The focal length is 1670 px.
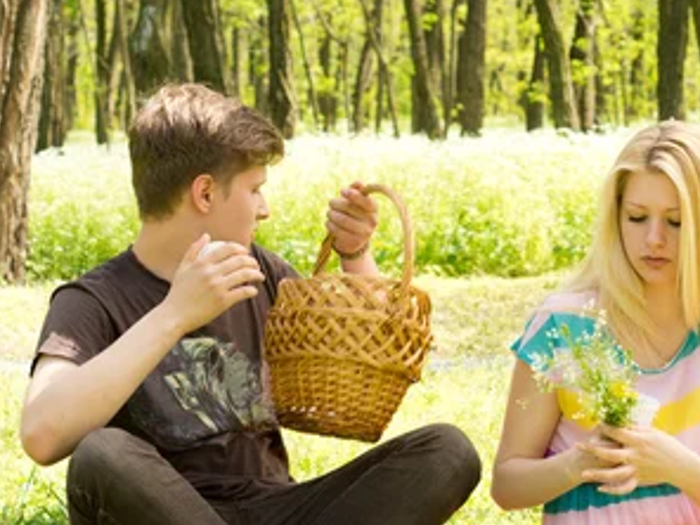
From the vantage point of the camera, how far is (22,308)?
1212 cm

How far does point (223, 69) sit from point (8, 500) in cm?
1105

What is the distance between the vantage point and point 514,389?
426 cm

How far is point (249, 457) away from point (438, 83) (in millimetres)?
27713

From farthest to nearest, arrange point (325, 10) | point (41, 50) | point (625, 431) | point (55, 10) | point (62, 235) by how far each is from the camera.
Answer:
point (325, 10), point (55, 10), point (62, 235), point (41, 50), point (625, 431)

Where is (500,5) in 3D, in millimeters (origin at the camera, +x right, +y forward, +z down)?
(4252, 47232, -7265)

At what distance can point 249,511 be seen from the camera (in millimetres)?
4373

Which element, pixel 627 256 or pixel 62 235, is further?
pixel 62 235

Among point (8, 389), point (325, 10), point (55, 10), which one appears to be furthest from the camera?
point (325, 10)

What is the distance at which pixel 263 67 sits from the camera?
4769cm

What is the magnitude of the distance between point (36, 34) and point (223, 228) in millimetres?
8359

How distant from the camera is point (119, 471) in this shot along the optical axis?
401 cm

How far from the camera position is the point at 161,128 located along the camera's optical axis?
169 inches

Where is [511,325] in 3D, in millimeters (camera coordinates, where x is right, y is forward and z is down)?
(1169, 12021, 452)

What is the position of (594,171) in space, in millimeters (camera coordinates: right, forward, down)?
(2245, 15261, -836)

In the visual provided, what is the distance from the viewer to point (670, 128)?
4.10m

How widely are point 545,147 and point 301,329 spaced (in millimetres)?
12063

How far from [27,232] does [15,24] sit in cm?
188

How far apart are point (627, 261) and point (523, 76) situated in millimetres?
45928

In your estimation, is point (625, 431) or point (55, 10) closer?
point (625, 431)

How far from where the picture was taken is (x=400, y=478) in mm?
4314

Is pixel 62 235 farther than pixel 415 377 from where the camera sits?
Yes

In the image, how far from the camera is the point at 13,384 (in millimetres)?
9498
